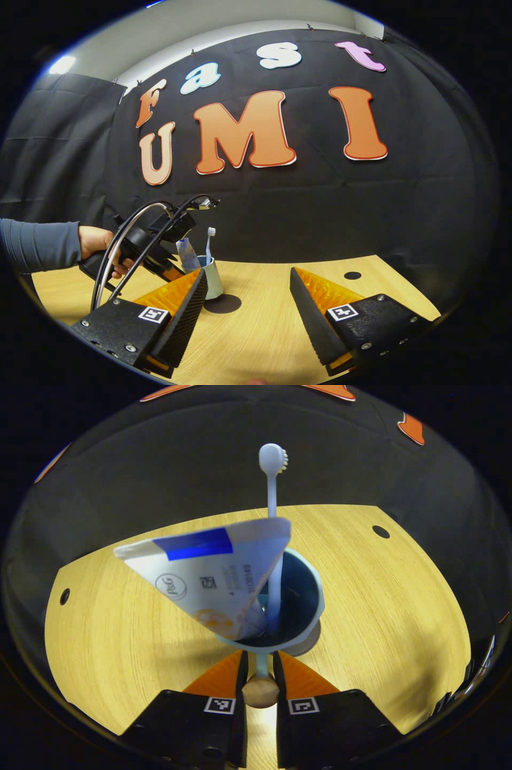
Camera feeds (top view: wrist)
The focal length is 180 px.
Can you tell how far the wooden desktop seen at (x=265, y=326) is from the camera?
226 millimeters
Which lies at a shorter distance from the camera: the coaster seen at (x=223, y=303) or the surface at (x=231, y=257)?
the coaster seen at (x=223, y=303)
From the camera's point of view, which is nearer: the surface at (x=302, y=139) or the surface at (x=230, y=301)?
the surface at (x=230, y=301)
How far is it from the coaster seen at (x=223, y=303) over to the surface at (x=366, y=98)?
776 millimeters
